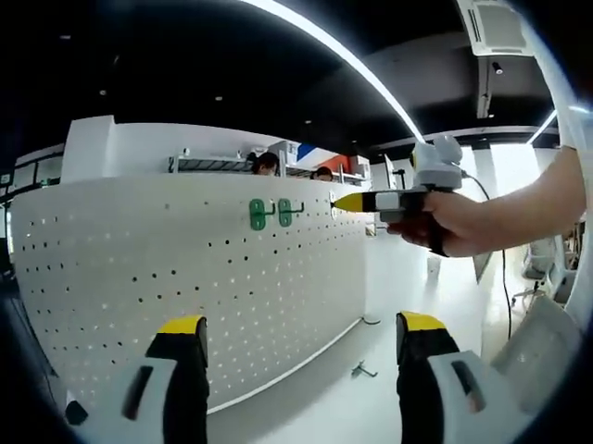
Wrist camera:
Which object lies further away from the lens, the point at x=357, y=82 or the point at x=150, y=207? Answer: the point at x=357, y=82
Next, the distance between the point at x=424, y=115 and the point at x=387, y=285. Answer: 4087 mm
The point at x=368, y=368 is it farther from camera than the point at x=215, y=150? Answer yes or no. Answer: no
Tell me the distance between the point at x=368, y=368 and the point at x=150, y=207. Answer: 448 mm
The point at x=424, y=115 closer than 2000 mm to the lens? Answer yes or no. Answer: no
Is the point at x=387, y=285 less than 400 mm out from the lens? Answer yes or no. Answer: no
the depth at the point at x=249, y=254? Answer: 265 mm
